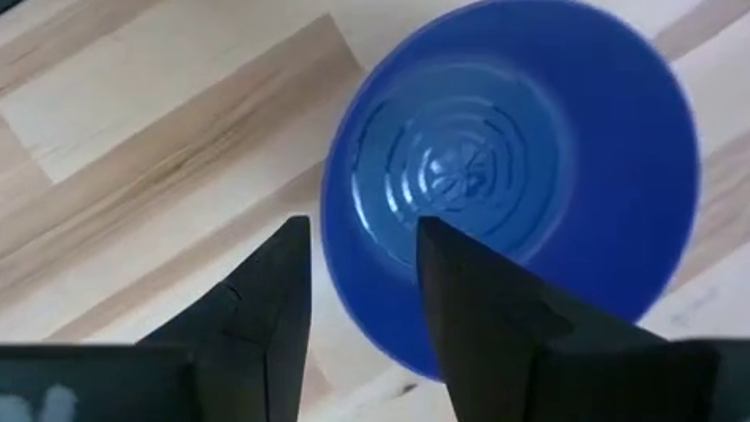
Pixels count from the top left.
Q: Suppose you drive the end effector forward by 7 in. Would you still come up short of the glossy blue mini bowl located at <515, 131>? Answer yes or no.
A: No.
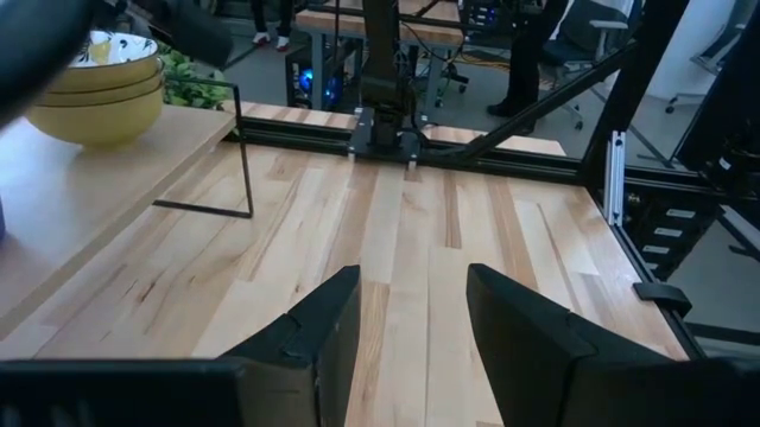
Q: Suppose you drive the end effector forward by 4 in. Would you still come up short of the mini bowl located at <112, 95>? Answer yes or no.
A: Yes.
